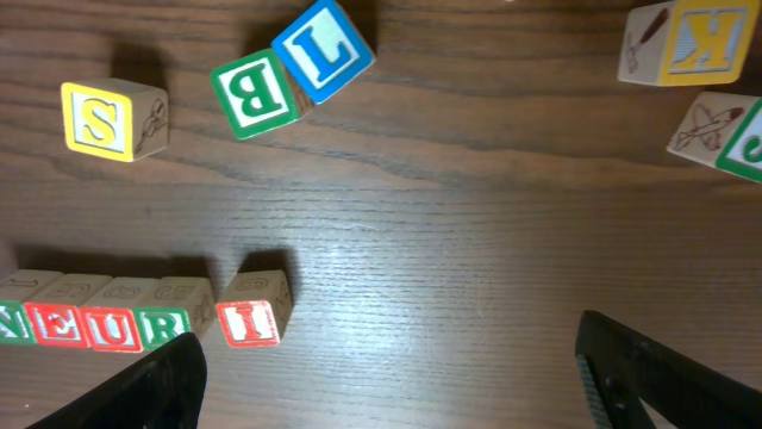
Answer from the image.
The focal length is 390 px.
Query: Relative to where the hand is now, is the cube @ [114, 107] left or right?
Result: Left.
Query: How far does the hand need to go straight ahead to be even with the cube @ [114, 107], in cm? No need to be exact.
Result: About 9 cm.
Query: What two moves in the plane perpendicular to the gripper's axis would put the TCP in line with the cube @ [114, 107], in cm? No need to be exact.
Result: Left: 11 cm / up: 4 cm.
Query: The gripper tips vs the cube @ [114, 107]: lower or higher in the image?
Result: Lower.
